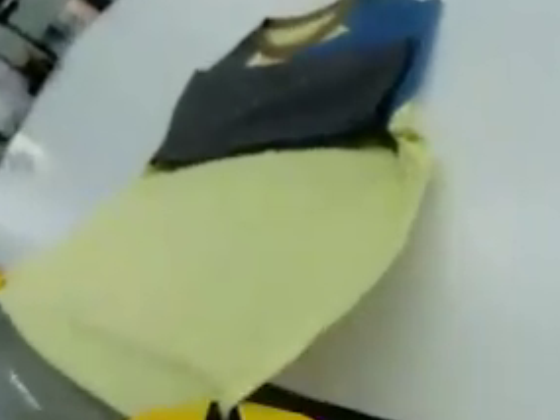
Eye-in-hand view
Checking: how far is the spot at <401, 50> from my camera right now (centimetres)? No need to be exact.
The camera sees the spot at <401, 50> at a depth of 29 centimetres.

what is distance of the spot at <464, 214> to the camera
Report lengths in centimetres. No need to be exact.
The spot at <464, 214> is at a depth of 22 centimetres.

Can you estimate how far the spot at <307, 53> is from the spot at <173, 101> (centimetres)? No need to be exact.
Going straight from the spot at <173, 101> to the spot at <307, 53> covers 25 centimetres.

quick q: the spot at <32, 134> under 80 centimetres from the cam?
no

